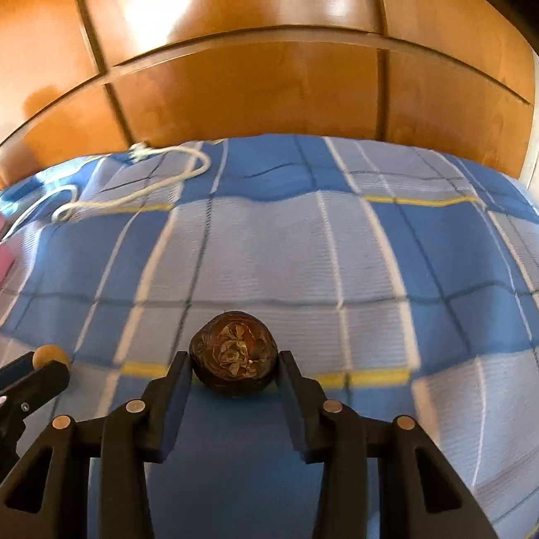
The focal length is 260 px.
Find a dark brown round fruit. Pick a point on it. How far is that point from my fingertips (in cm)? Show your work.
Where the fingertips would meet: at (235, 358), depth ≈ 12.9 cm
Dark brown round fruit: at (232, 358), depth ≈ 10.4 cm
Forward = object depth - fingertip depth = 10.4 - 12.9 = -2.5 cm
Right of the fingertips ≈ -0.1 cm
Down from the fingertips ≈ -0.7 cm
Straight-line distance = √(forward² + right² + down²) = √((-2.5)² + (-0.1)² + (-0.7)²) = 2.6 cm
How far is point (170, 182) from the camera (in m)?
0.23
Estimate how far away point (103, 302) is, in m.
0.17
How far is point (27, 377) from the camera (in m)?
0.09
